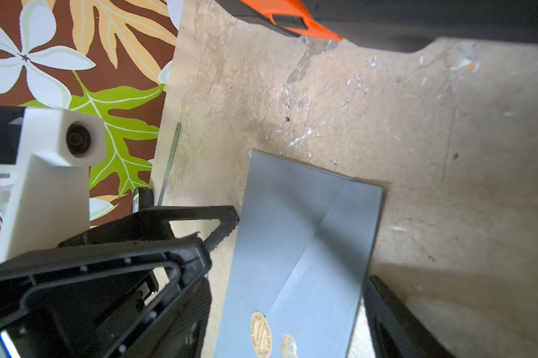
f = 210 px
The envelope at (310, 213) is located 4.2 centimeters from the end effector's fingertips.
